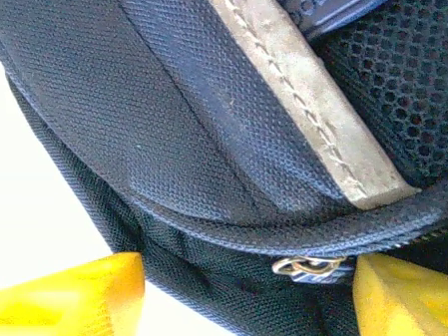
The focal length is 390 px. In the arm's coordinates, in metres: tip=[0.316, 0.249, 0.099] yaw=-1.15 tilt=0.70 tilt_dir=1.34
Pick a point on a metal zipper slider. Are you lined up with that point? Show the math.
Metal zipper slider: pixel (310, 267)
Going straight down, the gripper lands at: (253, 270)
Offset right in the image: about 0.015 m
Offset up in the image: about 0.005 m
Image right, in the arm's axes = (cos(yaw), sin(yaw)) = (cos(-1.15), sin(-1.15)) = (0.408, -0.913)
Image up, in the arm's axes = (-sin(yaw), cos(yaw)) = (0.913, 0.408)
Move = offset right * image right + offset up * image up = 0.015 * (0.408, -0.913) + 0.005 * (0.913, 0.408) = (0.011, -0.012) m
Target = tip + move = (0.316, 0.249) + (0.011, -0.012) = (0.327, 0.237) m
Distance to move = sqrt(0.011^2 + (-0.012)^2) = 0.016 m
Lined up (within 0.02 m)? 0.016 < 0.02, so yes
